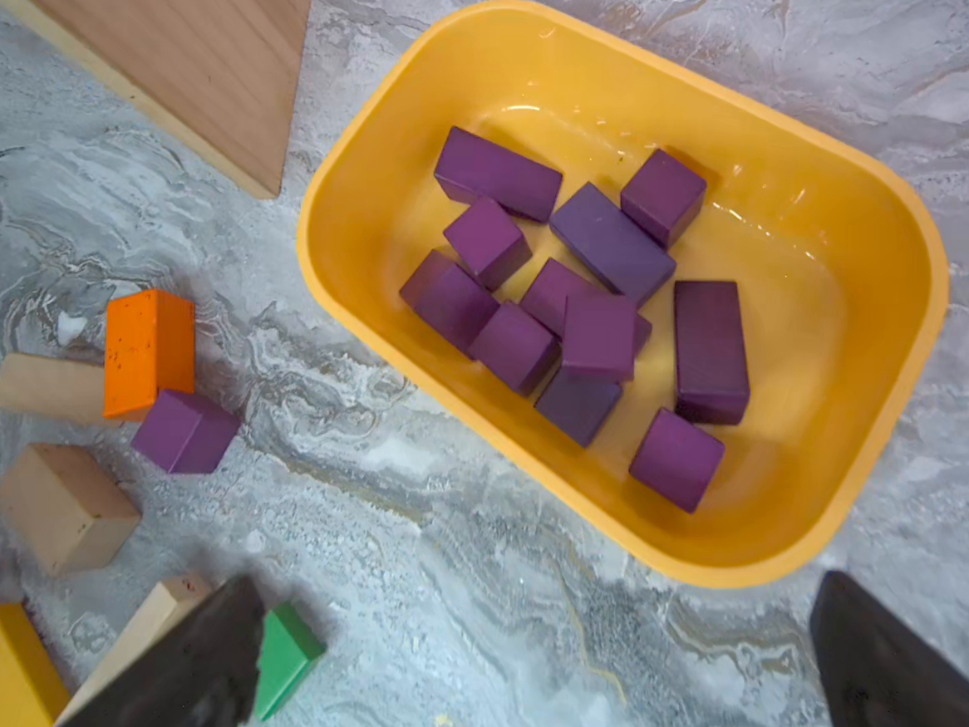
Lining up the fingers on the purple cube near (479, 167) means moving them 3 cm left and 1 cm up.
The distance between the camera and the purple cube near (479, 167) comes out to 29 cm.
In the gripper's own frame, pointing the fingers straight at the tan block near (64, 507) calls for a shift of 22 cm left and 12 cm down.
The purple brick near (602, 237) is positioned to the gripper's right.
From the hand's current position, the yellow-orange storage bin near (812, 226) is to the right.
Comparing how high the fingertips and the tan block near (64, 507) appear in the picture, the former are lower.
